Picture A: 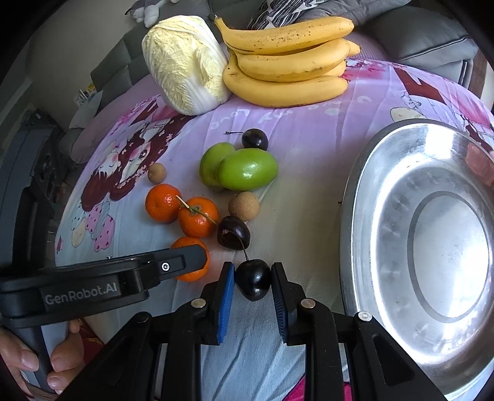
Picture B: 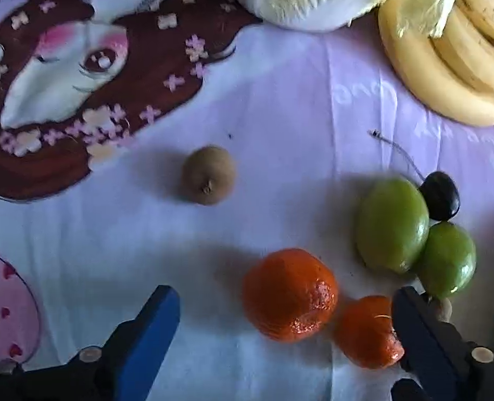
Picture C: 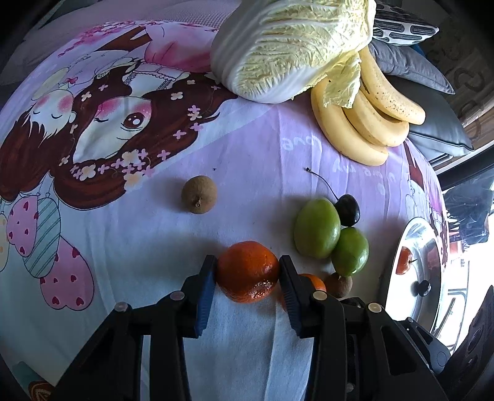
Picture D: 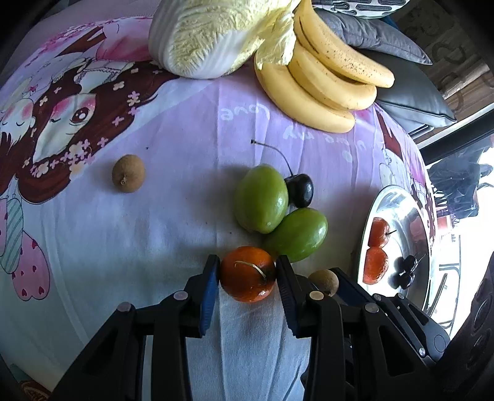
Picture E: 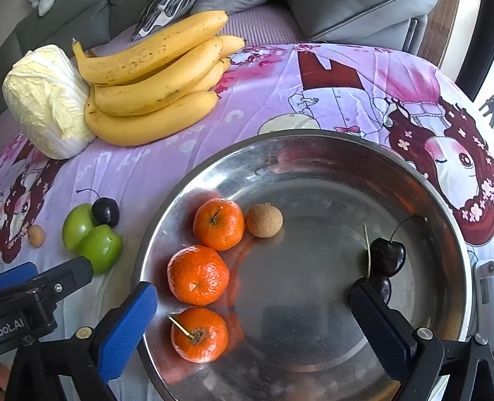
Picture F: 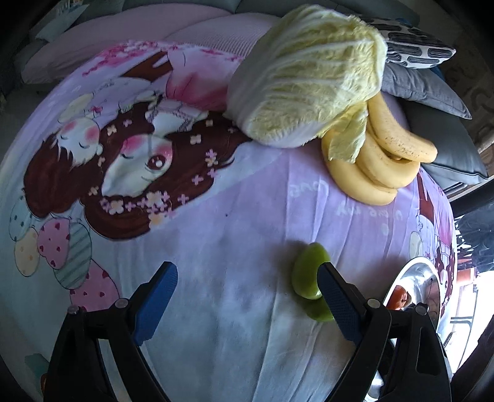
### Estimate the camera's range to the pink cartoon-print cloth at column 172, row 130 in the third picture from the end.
14.0 cm

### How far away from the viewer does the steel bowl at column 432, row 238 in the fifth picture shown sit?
13.2 cm

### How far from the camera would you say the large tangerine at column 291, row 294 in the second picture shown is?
11.7 cm

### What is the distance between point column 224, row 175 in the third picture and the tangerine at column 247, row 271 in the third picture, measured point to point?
8.1 cm

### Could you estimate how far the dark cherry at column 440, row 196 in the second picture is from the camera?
16.1 cm

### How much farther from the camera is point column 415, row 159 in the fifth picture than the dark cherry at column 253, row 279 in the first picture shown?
6.5 cm

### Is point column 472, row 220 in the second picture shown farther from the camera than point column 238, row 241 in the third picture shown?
Yes

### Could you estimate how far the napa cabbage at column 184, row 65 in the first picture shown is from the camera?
16.7 cm

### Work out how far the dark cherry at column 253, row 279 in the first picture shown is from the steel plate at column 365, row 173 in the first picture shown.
10.2 cm

